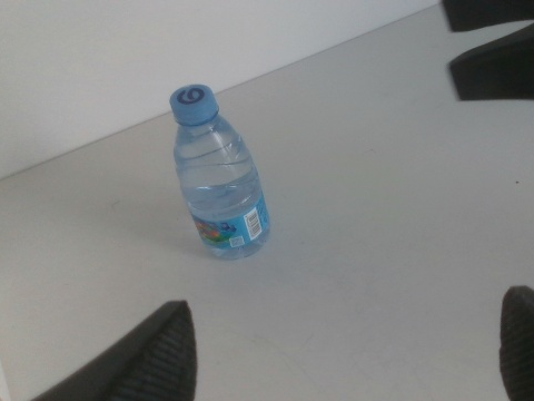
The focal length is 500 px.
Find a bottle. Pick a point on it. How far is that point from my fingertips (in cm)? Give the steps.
Where the fingertips would meet: pixel (354, 331), depth ≈ 11.9 cm
Bottle: pixel (221, 177), depth ≈ 40.1 cm
Forward = object depth − fingertip depth = 40.1 − 11.9 = 28.2 cm
Right of the fingertips ≈ -9.6 cm
Down from the fingertips ≈ -4.9 cm
Straight-line distance = √(forward² + right² + down²) = √(28.2² + (-9.6)² + (-4.9)²) = 30.2 cm
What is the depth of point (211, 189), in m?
0.404
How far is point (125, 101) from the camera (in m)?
0.593
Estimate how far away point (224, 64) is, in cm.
63.3
